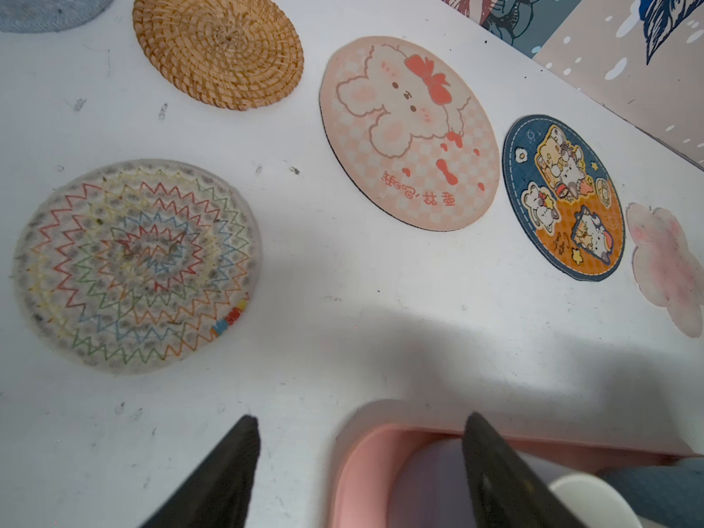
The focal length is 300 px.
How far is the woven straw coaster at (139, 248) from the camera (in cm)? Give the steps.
Real size: about 10.4 cm
Edge pixels: (101, 168), (174, 361)
Size in pixels = sqrt((174 - 101)^2 + (361 - 168)^2) = 206 px
Distance from the camera = focal length * real size / size in pixels = 300 * 10.4 / 206 = 15.1 cm
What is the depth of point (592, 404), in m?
0.254
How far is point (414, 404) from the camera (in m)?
0.193
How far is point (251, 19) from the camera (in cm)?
21.9
